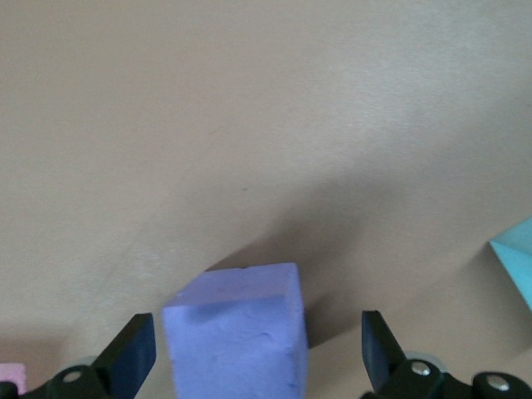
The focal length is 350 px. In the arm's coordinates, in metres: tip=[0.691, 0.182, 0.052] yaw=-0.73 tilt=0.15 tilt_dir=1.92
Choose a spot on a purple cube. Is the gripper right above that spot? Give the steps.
Purple cube: at (237, 347)
Going straight down, the gripper lands at: (259, 316)
Gap right in the image ~ -0.010 m
Gap up in the image ~ -0.013 m
Image right, in the arm's axes = (cos(yaw), sin(yaw)) = (cos(-0.73), sin(-0.73)) = (0.745, -0.667)
Image up, in the arm's axes = (-sin(yaw), cos(yaw)) = (0.667, 0.745)
Move = gap right * image right + gap up * image up = -0.010 * (0.745, -0.667) + (-0.013) * (0.667, 0.745) = (-0.016, -0.003) m
New position = tip + move = (0.691, 0.182) + (-0.016, -0.003) = (0.675, 0.179) m
Distance to move = sqrt((-0.016)**2 + (-0.003)**2) = 0.016 m
Lined up (within 0.02 m)? 0.016 < 0.02, so yes
